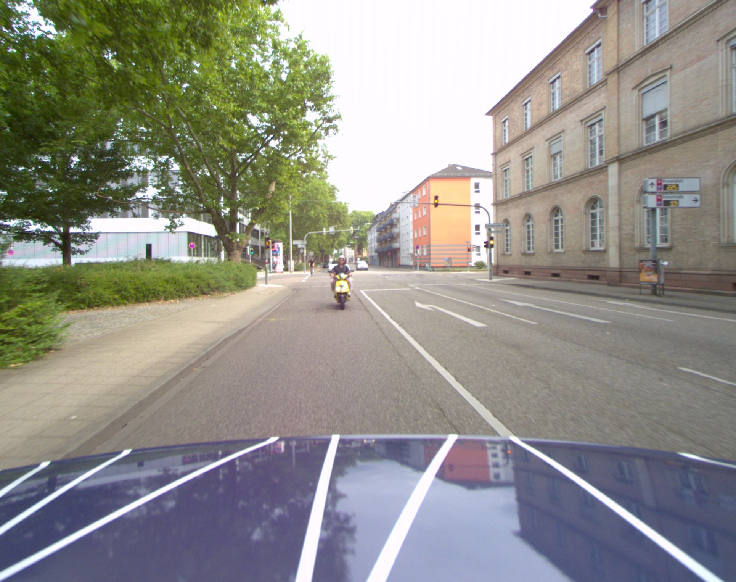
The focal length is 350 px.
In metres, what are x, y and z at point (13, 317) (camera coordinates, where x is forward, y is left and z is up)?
(4.74, 5.29, -0.40)

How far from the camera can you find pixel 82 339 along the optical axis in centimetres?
687

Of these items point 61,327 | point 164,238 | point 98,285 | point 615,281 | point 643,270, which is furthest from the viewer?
point 164,238

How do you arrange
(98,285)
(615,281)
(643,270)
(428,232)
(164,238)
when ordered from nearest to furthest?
(98,285) → (643,270) → (615,281) → (164,238) → (428,232)

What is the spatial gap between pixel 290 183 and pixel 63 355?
50.2 feet

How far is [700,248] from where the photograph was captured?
1355 cm

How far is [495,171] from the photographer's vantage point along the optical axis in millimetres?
28700

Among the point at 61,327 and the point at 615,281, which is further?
the point at 615,281

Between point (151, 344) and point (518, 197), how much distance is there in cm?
2548

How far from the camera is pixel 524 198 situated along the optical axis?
2495cm

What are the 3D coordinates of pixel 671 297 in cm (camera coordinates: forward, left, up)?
(1396, -1105, -15)

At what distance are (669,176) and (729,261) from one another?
3.91m

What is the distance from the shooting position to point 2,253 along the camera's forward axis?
434 cm

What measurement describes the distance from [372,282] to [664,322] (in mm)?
16478

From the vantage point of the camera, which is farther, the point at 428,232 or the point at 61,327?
the point at 428,232

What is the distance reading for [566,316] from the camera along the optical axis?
9.81 metres

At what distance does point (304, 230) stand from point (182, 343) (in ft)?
145

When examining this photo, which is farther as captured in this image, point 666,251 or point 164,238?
point 164,238

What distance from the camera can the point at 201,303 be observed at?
1300cm

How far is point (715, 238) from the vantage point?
13077mm

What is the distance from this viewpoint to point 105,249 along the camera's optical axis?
128 feet

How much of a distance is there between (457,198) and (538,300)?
3497 cm

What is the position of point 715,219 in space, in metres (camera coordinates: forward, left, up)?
(12.99, -11.87, 2.52)
